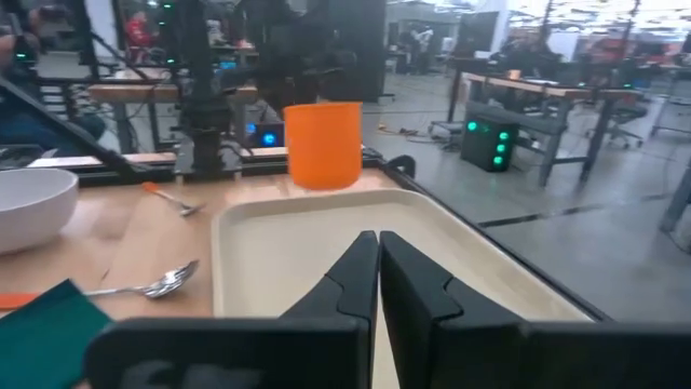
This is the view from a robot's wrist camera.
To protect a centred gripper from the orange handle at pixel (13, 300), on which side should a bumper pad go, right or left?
left

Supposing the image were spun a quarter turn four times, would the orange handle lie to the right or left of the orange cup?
left

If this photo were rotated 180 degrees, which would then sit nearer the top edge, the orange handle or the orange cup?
the orange handle

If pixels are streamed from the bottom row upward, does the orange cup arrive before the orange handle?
no

